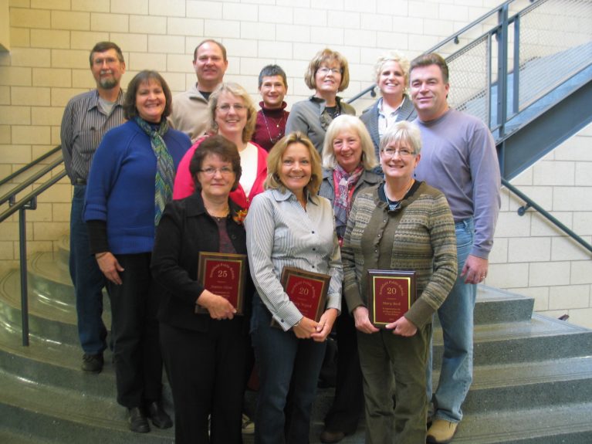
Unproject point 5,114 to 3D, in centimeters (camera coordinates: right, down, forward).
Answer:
(-253, -93, 464)

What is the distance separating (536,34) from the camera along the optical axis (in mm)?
4332

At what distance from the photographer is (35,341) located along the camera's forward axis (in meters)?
3.31

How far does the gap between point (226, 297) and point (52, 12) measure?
3859 mm

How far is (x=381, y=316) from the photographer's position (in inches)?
81.6

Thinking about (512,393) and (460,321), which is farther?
(512,393)

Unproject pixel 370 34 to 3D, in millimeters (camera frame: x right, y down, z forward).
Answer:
(742, -1860, 5289)

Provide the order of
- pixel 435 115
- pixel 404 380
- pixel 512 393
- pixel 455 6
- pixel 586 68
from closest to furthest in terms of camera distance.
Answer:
pixel 404 380, pixel 435 115, pixel 512 393, pixel 586 68, pixel 455 6

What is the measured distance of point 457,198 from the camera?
2391 millimetres

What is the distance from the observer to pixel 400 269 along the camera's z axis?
209cm

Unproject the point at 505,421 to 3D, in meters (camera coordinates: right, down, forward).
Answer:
(1.10, 1.05, 2.79)

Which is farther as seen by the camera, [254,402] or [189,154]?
[254,402]

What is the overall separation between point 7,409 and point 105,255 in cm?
121

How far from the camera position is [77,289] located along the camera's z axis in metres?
2.81

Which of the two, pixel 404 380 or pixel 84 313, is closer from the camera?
pixel 404 380

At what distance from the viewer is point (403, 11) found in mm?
5352

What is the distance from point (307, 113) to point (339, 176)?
1.79ft

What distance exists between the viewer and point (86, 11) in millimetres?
4715

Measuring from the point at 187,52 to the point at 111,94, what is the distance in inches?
87.4

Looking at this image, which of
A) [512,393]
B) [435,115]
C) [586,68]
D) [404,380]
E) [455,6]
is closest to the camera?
[404,380]

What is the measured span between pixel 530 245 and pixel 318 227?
306 cm

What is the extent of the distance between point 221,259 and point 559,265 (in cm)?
369

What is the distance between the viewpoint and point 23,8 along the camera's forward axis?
4.62 meters
